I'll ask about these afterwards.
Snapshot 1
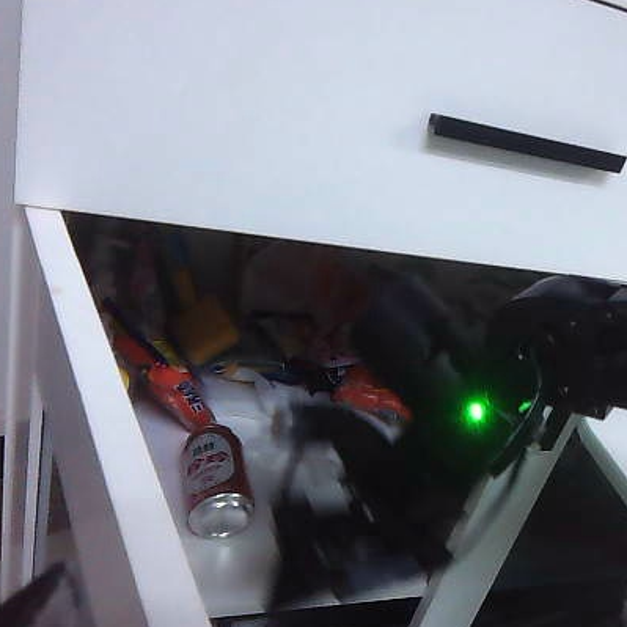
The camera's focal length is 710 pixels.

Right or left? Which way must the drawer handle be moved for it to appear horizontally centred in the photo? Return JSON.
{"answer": "left"}
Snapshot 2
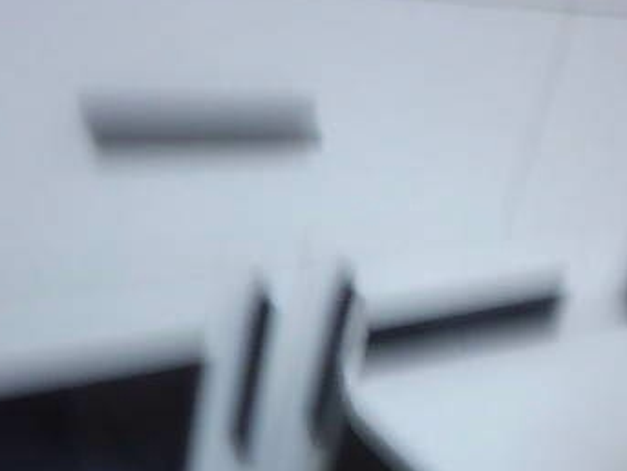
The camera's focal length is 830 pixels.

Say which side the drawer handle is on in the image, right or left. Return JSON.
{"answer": "left"}
